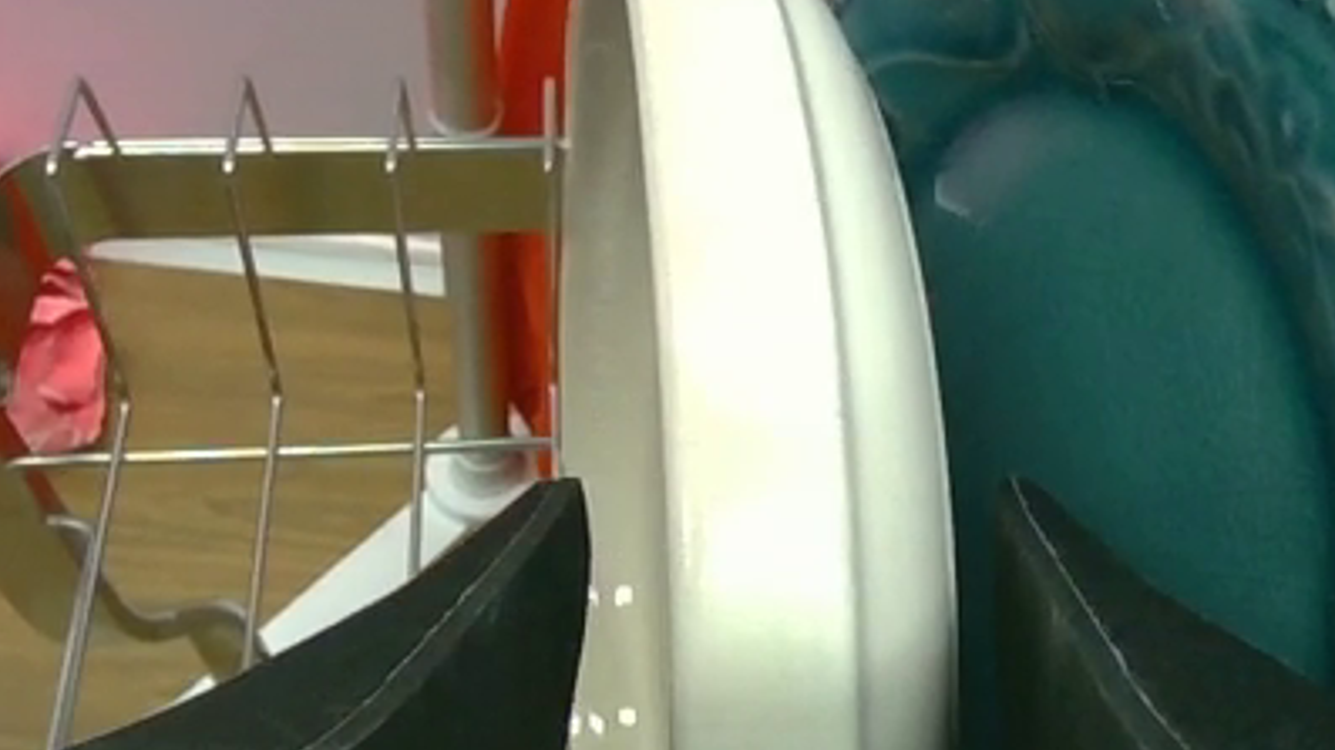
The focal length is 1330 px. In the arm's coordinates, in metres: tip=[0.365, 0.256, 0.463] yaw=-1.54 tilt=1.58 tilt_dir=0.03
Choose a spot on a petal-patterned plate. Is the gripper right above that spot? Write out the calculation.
Petal-patterned plate: pixel (1225, 321)
Going straight down, the gripper lands at: (782, 511)
Error right in the picture ~ 0.039 m
Error up in the picture ~ 0.001 m
Picture right, in the arm's axes = (cos(yaw), sin(yaw)) = (cos(-1.54), sin(-1.54)) = (0.031, -1.000)
Picture up, in the arm's axes = (-sin(yaw), cos(yaw)) = (1.000, 0.031)
Move = error right * picture right + error up * picture up = 0.039 * (0.031, -1.000) + 0.001 * (1.000, 0.031) = (0.002, -0.039) m
Goal = tip + move = (0.365, 0.256) + (0.002, -0.039) = (0.367, 0.217) m
Distance to move = sqrt(0.002**2 + (-0.039)**2) = 0.039 m
Lined up (within 0.02 m)? 0.039 >= 0.02, so no
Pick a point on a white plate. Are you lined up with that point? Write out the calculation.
White plate: pixel (748, 405)
Going straight down, the gripper lands at: (782, 511)
Error right in the picture ~ -0.007 m
Error up in the picture ~ -0.019 m (measured parallel to the ground, though from here the point appears above the landing spot)
Picture right, in the arm's axes = (cos(yaw), sin(yaw)) = (cos(-1.54), sin(-1.54)) = (0.031, -1.000)
Picture up, in the arm's axes = (-sin(yaw), cos(yaw)) = (1.000, 0.031)
Move = error right * picture right + error up * picture up = -0.007 * (0.031, -1.000) + (-0.019) * (1.000, 0.031) = (-0.019, 0.006) m
Goal = tip + move = (0.365, 0.256) + (-0.019, 0.006) = (0.346, 0.262) m
Distance to move = sqrt((-0.019)**2 + 0.006**2) = 0.01992 m
Lined up (within 0.02 m)? 0.01992 < 0.02, so yes
